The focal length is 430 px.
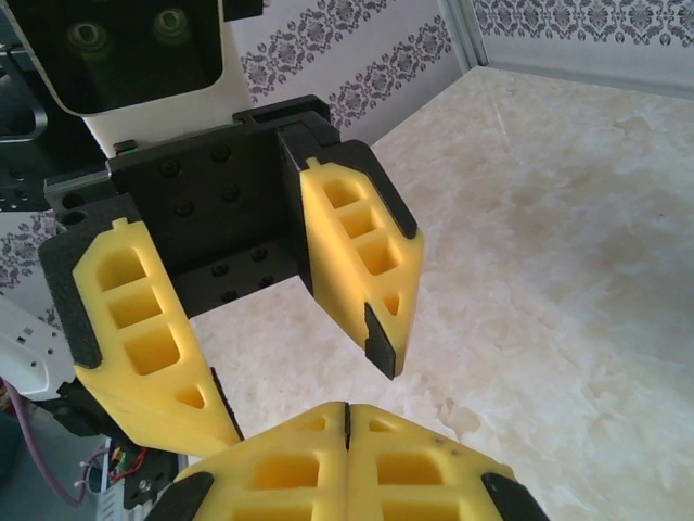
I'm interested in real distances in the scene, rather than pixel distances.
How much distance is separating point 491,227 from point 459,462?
1.516 feet

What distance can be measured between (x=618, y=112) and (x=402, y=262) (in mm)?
541

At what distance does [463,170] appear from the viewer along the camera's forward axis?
1.950 ft

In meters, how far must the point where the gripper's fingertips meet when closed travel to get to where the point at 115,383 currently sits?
0.053

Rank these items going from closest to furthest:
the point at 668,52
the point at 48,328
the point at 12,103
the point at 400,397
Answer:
the point at 12,103, the point at 400,397, the point at 48,328, the point at 668,52

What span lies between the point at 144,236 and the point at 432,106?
736 millimetres

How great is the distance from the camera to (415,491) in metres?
0.059

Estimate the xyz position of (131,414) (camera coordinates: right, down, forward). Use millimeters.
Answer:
(-48, 33, 94)

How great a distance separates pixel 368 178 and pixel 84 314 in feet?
0.279

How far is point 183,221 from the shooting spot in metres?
0.143

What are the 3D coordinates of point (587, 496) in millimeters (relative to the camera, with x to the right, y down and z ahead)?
(163, 157, 287)

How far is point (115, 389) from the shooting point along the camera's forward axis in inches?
3.67

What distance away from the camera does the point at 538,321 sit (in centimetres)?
38.9

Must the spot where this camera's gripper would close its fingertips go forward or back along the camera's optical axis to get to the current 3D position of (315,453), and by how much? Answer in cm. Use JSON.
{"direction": "back", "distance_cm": 2.3}

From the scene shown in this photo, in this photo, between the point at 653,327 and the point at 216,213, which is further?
the point at 653,327

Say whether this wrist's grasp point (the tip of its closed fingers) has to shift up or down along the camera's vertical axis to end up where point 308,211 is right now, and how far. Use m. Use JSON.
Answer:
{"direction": "up", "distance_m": 0.052}

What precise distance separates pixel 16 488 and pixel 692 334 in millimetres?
835

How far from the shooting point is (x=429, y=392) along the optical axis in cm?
39.5

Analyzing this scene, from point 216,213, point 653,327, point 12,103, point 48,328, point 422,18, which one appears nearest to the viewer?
point 216,213

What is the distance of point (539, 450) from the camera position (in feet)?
1.046

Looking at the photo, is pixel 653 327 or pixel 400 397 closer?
pixel 653 327

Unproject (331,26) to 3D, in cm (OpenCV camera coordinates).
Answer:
(-2.7, -39.7, 70.6)

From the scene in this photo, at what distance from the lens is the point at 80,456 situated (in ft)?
1.947

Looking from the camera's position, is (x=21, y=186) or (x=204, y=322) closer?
(x=21, y=186)

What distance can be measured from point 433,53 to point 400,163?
0.266 metres

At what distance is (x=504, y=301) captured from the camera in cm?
42.1

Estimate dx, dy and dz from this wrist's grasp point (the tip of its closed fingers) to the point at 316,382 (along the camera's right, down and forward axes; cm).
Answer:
(-3.5, 9.4, 37.7)
